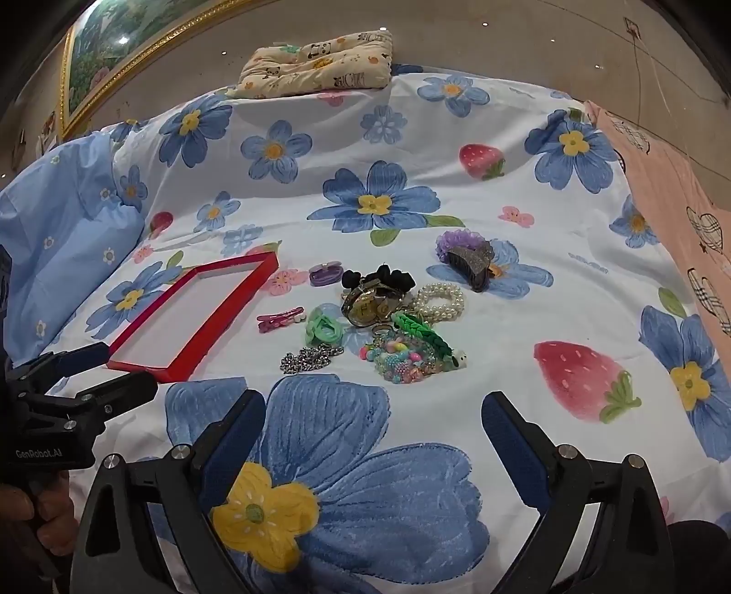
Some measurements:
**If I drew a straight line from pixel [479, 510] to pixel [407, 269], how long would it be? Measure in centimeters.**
About 32 centimeters, straight-line.

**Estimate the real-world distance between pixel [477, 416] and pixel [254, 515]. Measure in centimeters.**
It comes to 17 centimeters.

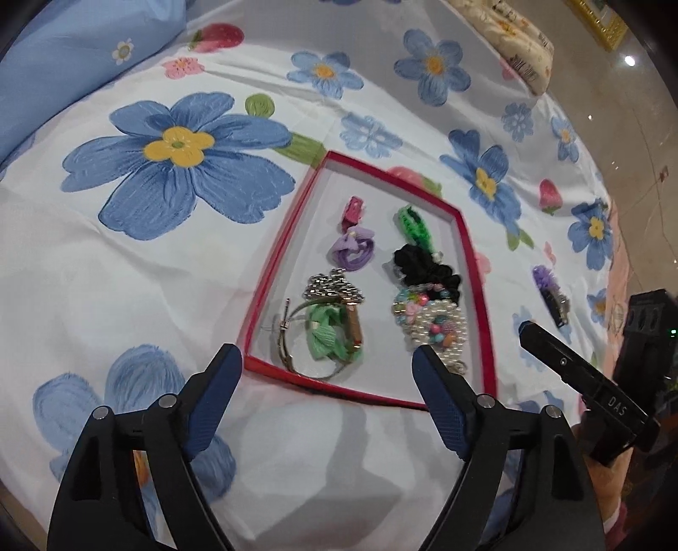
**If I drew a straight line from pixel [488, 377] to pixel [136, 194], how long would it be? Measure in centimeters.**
About 37 centimeters, straight-line.

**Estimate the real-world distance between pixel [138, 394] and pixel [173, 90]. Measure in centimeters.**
It comes to 41 centimeters.

